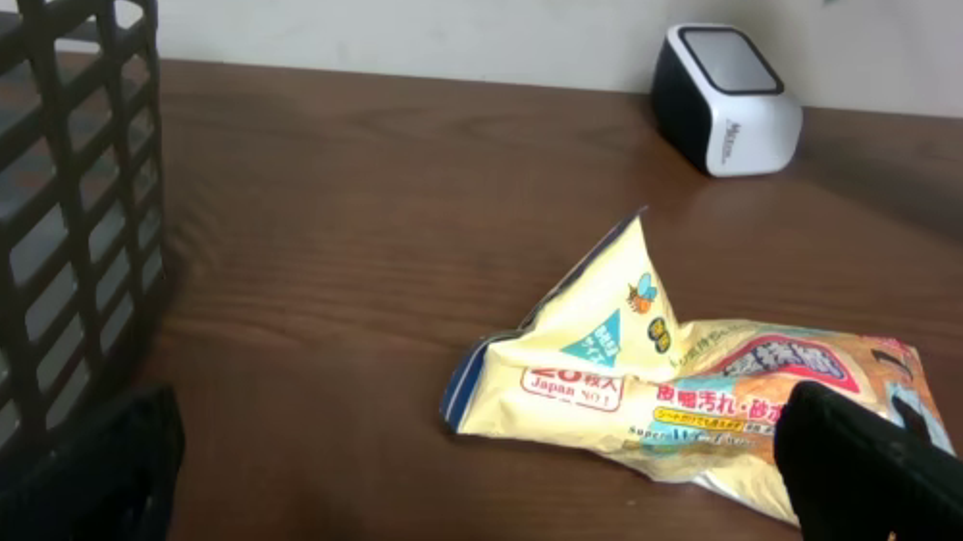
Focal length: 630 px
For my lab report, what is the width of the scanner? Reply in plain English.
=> Edge to edge, the scanner spans 0.118 m.
